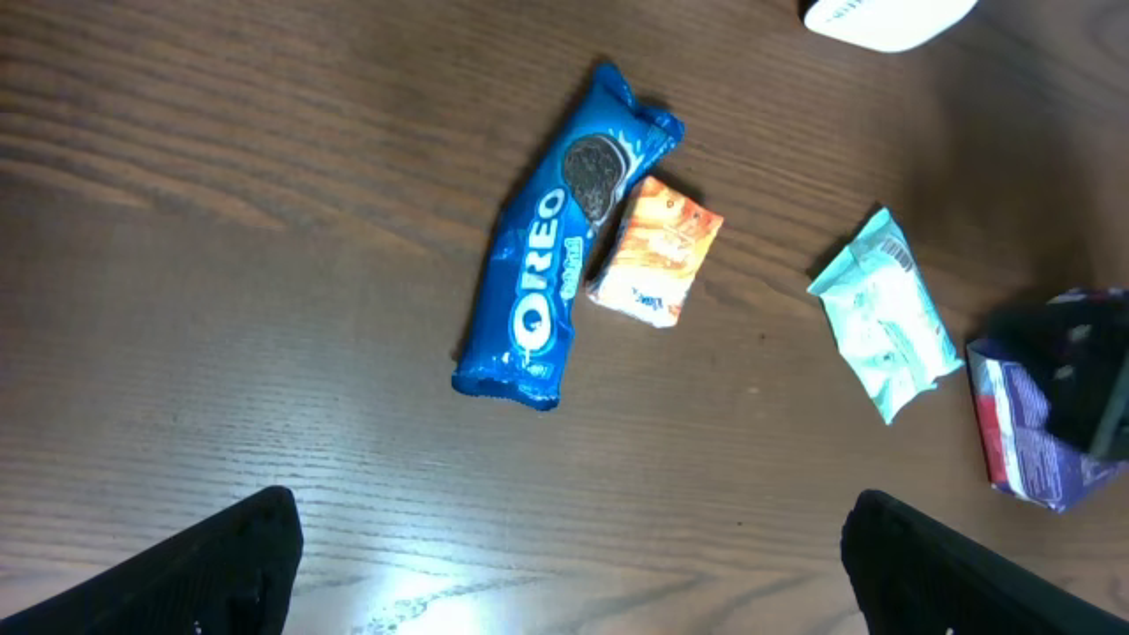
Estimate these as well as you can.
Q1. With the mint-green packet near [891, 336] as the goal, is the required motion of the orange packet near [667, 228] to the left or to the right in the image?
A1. right

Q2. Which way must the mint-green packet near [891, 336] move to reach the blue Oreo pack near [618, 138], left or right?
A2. left

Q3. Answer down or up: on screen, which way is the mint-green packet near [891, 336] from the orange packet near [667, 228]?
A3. down

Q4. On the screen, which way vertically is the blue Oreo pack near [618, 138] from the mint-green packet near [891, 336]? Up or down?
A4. up

